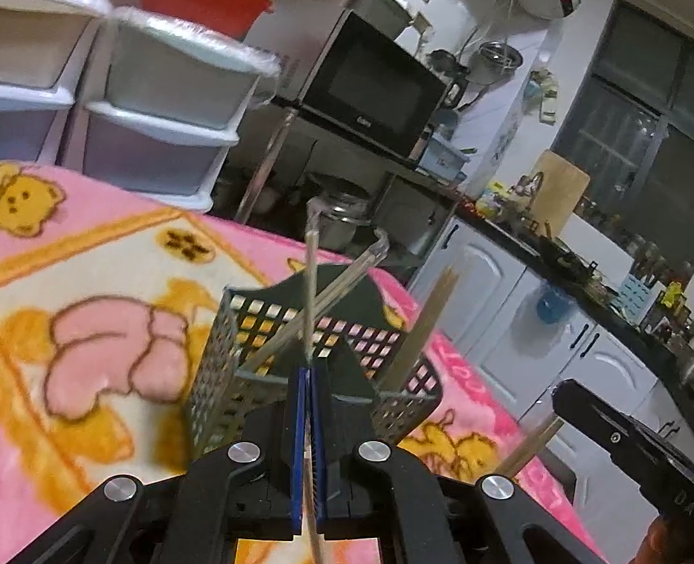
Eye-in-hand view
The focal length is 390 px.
Depth check: which is nearer the camera, point x=84, y=5 or point x=510, y=527? Point x=510, y=527.
Given point x=630, y=263 and point x=104, y=241, return the one closer to the camera. Point x=104, y=241.
Could you tell me how far apart point x=510, y=527 and point x=109, y=503 really are? In cm, please. 7.4 cm.
How far away from the viewer does point x=109, y=503 sit? In cm, please. 5.5 cm.
At what distance from the camera does point x=561, y=358 appear? In cm, please. 154.5 cm.
How far are point x=630, y=263 and point x=84, y=5 from each other? In cm, please. 245.8 cm.
How far does the camera sit from point x=549, y=118? In cm, please. 198.5 cm.
